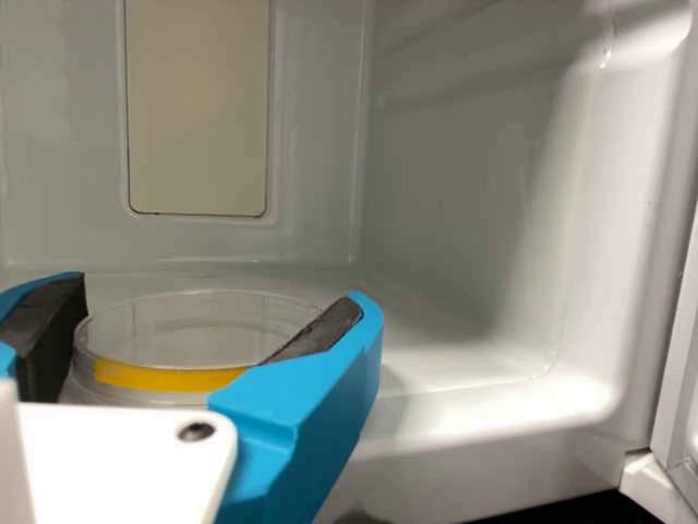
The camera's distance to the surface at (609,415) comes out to 6 inches.
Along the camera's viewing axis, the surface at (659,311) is 6 inches out.
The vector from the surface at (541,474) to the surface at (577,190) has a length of 4 inches.
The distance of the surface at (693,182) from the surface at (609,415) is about 3 inches.
